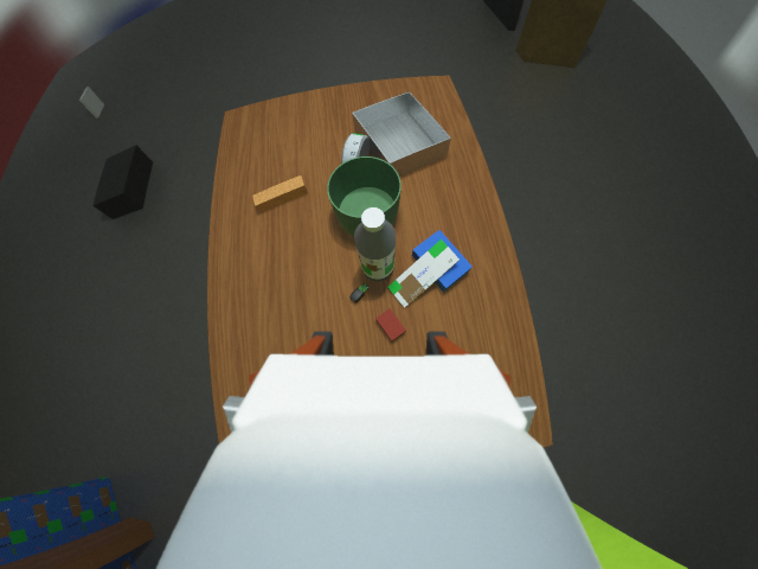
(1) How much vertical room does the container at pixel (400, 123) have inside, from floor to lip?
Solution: Roughly 6.2 cm.
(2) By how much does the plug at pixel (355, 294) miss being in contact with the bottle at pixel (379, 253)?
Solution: Roughly 1.2 cm.
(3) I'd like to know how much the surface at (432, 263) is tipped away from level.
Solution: Roughly 22°.
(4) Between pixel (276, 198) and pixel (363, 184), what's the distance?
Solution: Roughly 17.8 cm.
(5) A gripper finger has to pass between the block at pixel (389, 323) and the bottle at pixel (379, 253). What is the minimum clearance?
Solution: Roughly 5.6 cm.
